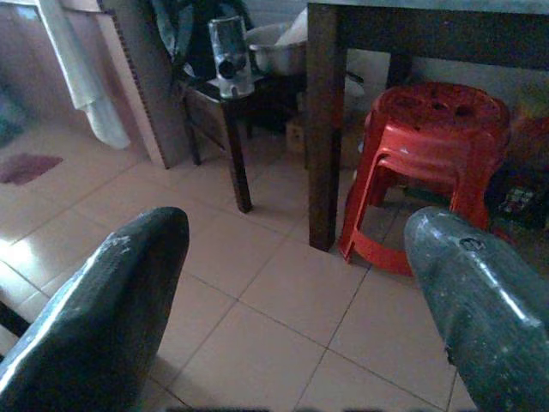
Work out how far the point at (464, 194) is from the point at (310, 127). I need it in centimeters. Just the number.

35.1

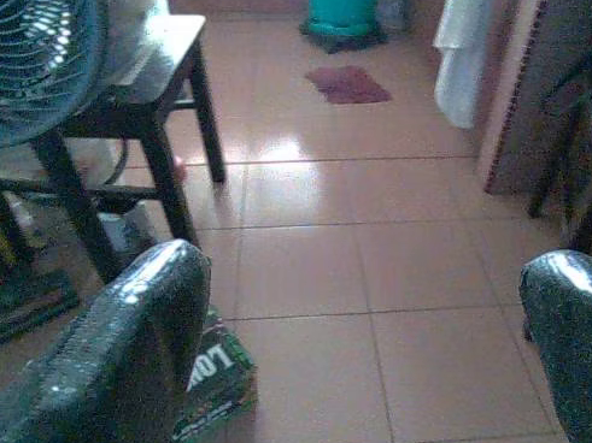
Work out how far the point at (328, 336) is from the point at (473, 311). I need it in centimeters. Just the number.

28.2

